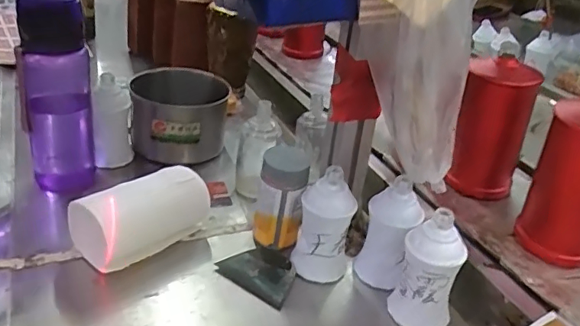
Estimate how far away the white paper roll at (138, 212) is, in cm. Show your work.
Edge pixels: (73, 243), (210, 194)
Actual span ≈ 15.4 cm
Span in the image = sqrt((210 - 73)^2 + (243 - 194)^2) = 145 px
Focal length ≈ 530 px
Distance from the camera = focal length * actual span / span in the image = 530 * 15.4 / 145 = 56.3 cm
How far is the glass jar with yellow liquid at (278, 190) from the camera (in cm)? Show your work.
Edge pixels: (289, 145), (272, 248)
Actual span ≈ 11.5 cm
Span in the image = sqrt((289 - 272)^2 + (248 - 145)^2) = 104 px
Distance from the camera = focal length * actual span / span in the image = 530 * 11.5 / 104 = 58.6 cm
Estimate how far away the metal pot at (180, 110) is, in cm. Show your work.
Edge pixels: (128, 88), (231, 89)
Actual span ≈ 14.6 cm
Span in the image = sqrt((231 - 128)^2 + (89 - 88)^2) = 103 px
Distance from the camera = focal length * actual span / span in the image = 530 * 14.6 / 103 = 75.1 cm
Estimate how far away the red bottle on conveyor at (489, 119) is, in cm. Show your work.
Edge pixels: (509, 55), (476, 198)
Actual span ≈ 18.4 cm
Span in the image = sqrt((509 - 476)^2 + (198 - 55)^2) = 147 px
Distance from the camera = focal length * actual span / span in the image = 530 * 18.4 / 147 = 66.3 cm
